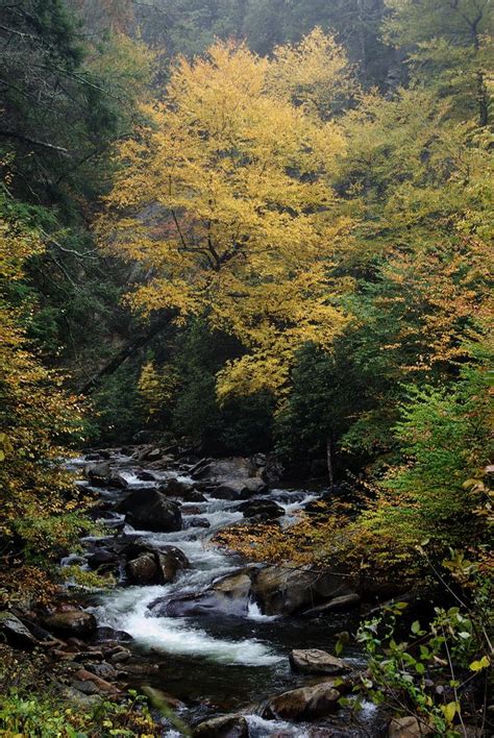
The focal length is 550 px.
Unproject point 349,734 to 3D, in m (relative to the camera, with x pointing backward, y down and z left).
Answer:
(-5.20, 3.48, -0.98)

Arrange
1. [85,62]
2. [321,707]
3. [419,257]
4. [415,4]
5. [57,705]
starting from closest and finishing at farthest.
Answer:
[57,705] < [321,707] < [419,257] < [85,62] < [415,4]

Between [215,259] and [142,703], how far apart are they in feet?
34.0

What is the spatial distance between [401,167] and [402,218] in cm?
442

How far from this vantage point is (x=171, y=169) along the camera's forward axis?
1340 cm

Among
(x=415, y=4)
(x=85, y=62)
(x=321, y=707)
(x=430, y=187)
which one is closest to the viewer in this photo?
(x=321, y=707)

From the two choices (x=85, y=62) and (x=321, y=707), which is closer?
(x=321, y=707)

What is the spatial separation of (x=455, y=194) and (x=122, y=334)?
9.91 m

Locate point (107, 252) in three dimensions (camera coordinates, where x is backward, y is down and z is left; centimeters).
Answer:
(-1347, -287, 343)

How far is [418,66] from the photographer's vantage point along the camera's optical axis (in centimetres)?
2762

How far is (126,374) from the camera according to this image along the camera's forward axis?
87.7 ft

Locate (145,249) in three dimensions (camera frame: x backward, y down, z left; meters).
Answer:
(-14.10, -3.08, 2.63)

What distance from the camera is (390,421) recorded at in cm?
1056

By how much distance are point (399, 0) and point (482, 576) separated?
30.5 m

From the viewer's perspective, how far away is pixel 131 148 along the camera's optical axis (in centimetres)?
1452

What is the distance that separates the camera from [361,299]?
41.9ft

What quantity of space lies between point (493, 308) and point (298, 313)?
6777 mm

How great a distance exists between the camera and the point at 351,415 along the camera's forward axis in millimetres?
12031

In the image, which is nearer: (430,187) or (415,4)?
(430,187)

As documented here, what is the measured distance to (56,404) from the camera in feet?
19.4

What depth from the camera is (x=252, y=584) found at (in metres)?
9.00

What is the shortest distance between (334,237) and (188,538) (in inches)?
386

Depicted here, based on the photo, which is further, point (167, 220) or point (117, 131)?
point (167, 220)
